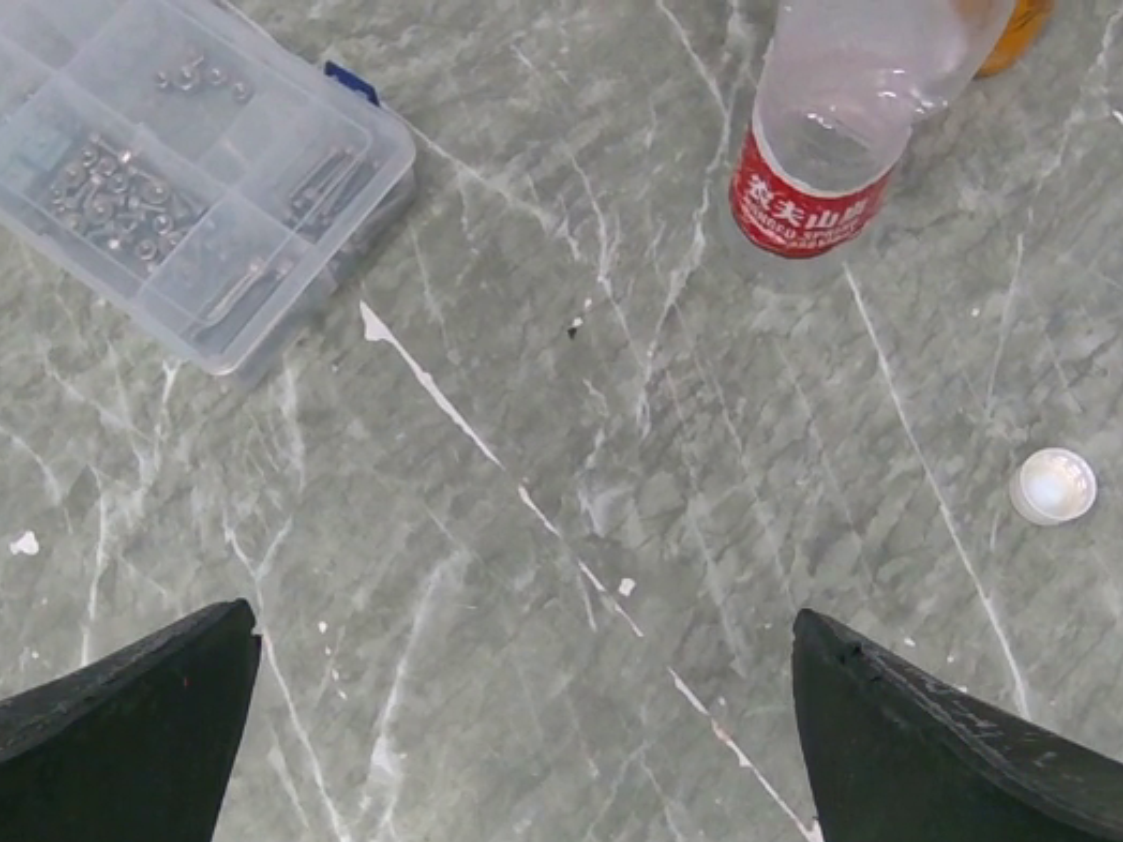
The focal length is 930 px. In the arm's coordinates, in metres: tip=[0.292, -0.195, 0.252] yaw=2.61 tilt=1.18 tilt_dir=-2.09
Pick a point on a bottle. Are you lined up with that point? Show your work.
Bottle: pixel (873, 58)
Where the gripper would land if lowered straight down: (551, 732)
Offset right in the picture ≈ 0.101 m
Offset up in the picture ≈ 0.199 m
Picture right, in the arm's axes = (cos(yaw), sin(yaw)) = (cos(2.61), sin(2.61)) = (-0.862, 0.507)
Picture up, in the arm's axes = (-sin(yaw), cos(yaw)) = (-0.507, -0.862)
Move = offset right · picture right + offset up · picture up = 0.101 · (-0.862, 0.507) + 0.199 · (-0.507, -0.862) = (-0.188, -0.120) m
Goal = tip + move = (0.292, -0.195) + (-0.188, -0.120) = (0.104, -0.315) m
Distance to move = √((-0.188)² + (-0.120)²) = 0.223 m
Lined up (within 0.02 m)? 0.223 ≥ 0.02, so no
